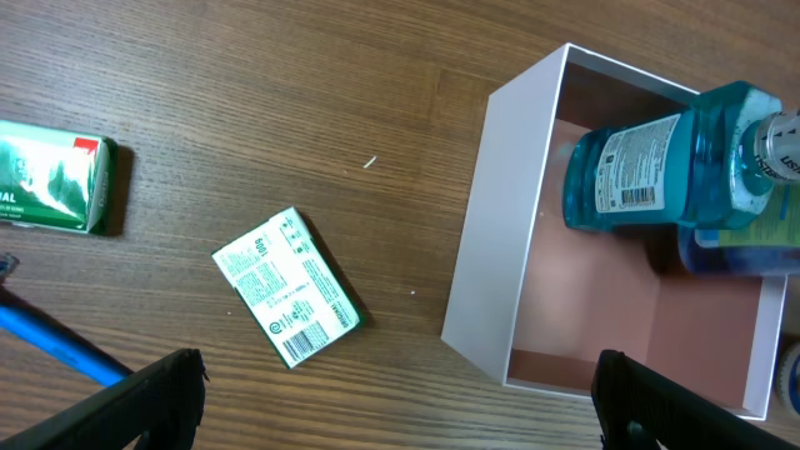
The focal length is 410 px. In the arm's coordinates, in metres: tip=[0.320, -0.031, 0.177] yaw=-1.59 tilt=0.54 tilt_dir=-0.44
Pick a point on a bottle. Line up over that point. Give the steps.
Bottle: at (688, 169)
Spot straight below the gripper: (337, 286)
Error right in the picture ~ 0.182 m
Error up in the picture ~ 0.070 m
Picture right, in the arm's axes = (cos(yaw), sin(yaw)) = (cos(-1.59), sin(-1.59)) = (-0.019, -1.000)
Picture up, in the arm's axes = (-sin(yaw), cos(yaw)) = (1.000, -0.019)
Move = error right * picture right + error up * picture up = 0.182 * (-0.019, -1.000) + 0.070 * (1.000, -0.019) = (0.067, -0.183) m
New position = tip + move = (0.320, -0.031) + (0.067, -0.183) = (0.387, -0.214) m
Distance to move = sqrt(0.067**2 + (-0.183)**2) = 0.195 m
Lined up before moving (within 0.02 m)? 0.195 >= 0.02, so no
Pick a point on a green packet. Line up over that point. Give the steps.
Green packet: at (56, 163)
Spot straight below the gripper: (337, 286)
Error right in the picture ~ -0.152 m
Error up in the picture ~ 0.071 m
Picture right, in the arm's axes = (cos(yaw), sin(yaw)) = (cos(-1.59), sin(-1.59)) = (-0.019, -1.000)
Picture up, in the arm's axes = (-sin(yaw), cos(yaw)) = (1.000, -0.019)
Move = error right * picture right + error up * picture up = -0.152 * (-0.019, -1.000) + 0.071 * (1.000, -0.019) = (0.074, 0.151) m
New position = tip + move = (0.320, -0.031) + (0.074, 0.151) = (0.394, 0.120) m
Distance to move = sqrt(0.074**2 + 0.151**2) = 0.168 m
Lined up before moving (within 0.02 m)? 0.168 >= 0.02, so no
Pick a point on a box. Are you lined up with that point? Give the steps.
Box: at (563, 295)
Spot straight below the gripper: (337, 286)
Error right in the picture ~ 0.181 m
Error up in the picture ~ -0.015 m
Picture right, in the arm's axes = (cos(yaw), sin(yaw)) = (cos(-1.59), sin(-1.59)) = (-0.019, -1.000)
Picture up, in the arm's axes = (-sin(yaw), cos(yaw)) = (1.000, -0.019)
Move = error right * picture right + error up * picture up = 0.181 * (-0.019, -1.000) + (-0.015) * (1.000, -0.019) = (-0.018, -0.181) m
New position = tip + move = (0.320, -0.031) + (-0.018, -0.181) = (0.302, -0.212) m
Distance to move = sqrt((-0.018)**2 + (-0.181)**2) = 0.182 m
Lined up (within 0.02 m)? 0.182 >= 0.02, so no
